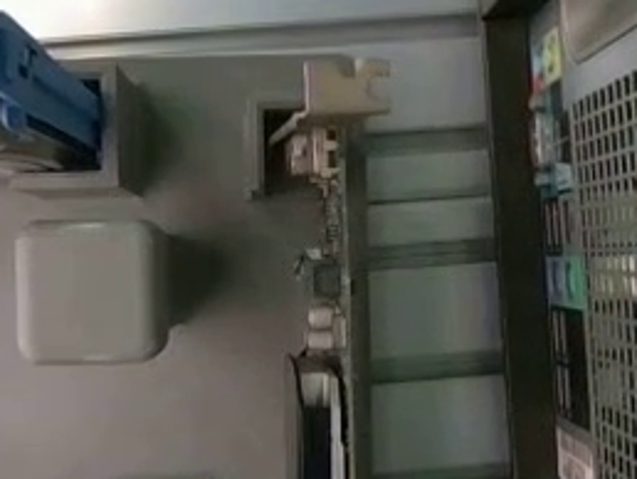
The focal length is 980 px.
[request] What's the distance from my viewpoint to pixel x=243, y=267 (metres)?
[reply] Around 0.336 meters
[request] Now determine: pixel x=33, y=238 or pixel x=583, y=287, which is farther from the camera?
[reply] Pixel x=583, y=287
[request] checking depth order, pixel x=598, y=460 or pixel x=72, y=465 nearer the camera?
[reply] Pixel x=598, y=460
